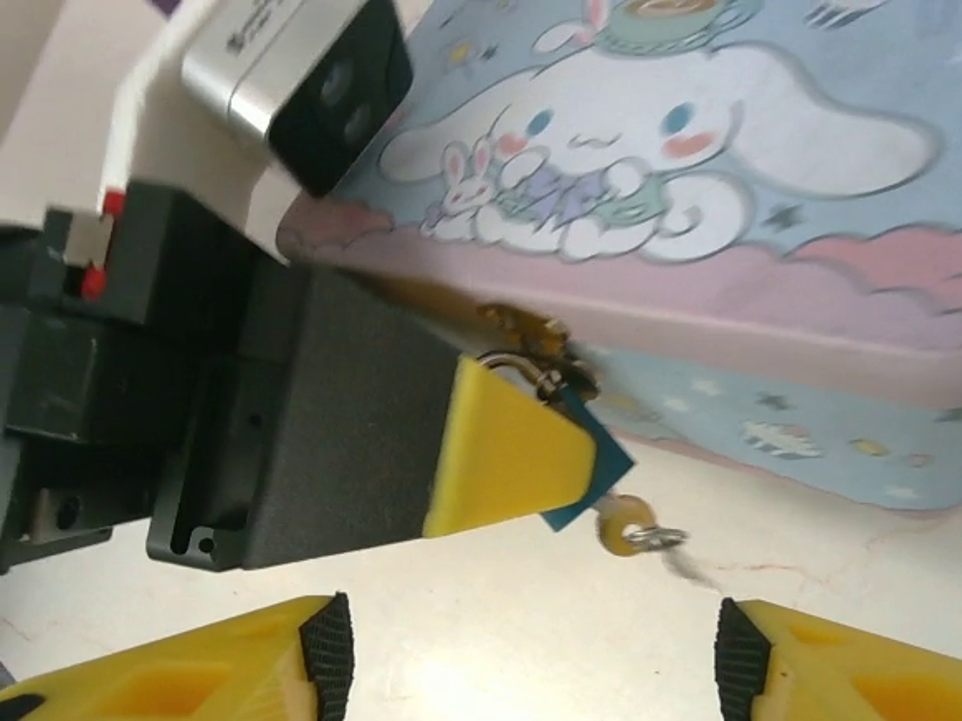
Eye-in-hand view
How much further along its pointing direction must the tool tip go to reach the level of the padlock located at (607, 460)?
1: 8.2 centimetres
2: 3.7 centimetres
3: 5.5 centimetres
4: 2.5 centimetres
3
Is the padlock located at (607, 460) to the gripper's left or to its right?
1: left
2: right
2
